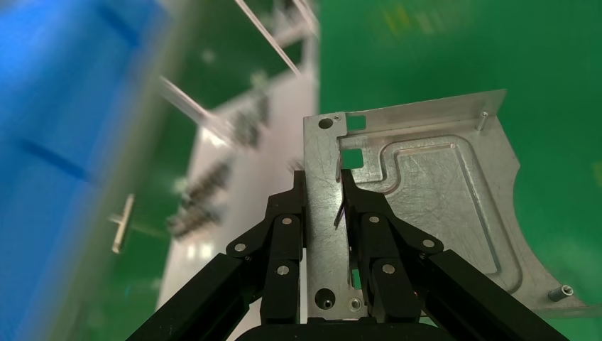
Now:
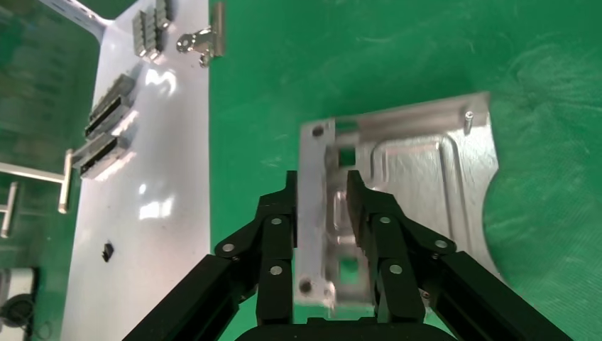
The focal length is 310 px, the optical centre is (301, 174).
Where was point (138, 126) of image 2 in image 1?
[228, 205]
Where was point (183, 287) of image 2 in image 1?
on the gripper
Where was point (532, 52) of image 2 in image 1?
[572, 235]
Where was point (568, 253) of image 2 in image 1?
out of view
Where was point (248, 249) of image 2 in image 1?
on the gripper
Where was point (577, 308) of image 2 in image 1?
out of view
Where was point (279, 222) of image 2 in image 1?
on the gripper
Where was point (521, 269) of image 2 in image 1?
out of view
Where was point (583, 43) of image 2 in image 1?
out of view
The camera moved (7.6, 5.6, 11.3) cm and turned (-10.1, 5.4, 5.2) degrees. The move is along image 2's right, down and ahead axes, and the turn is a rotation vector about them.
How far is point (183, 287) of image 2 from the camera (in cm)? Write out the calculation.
Match in image 1: it moves with the camera, so can't triangulate
Depth by eye ≈ 9.1 cm
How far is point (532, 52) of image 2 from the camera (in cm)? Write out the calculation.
Match in image 1: (572, 235)
Lens distortion: small
Without the rotation = (572, 235) rotated by (10.1, -5.4, -5.2) degrees = (523, 156)
Disparity in y = 156 - 52 = 104 px
Pixels from centre = 156 - 174 = -18 px
Depth = (focal length * move down - pixels from centre * move ahead) / disparity = (310 * 5.6 - (-18) * 11.3) / 104 = (1736 - (-203.4)) / 104 = 1939.4 / 104 = 18.6 cm
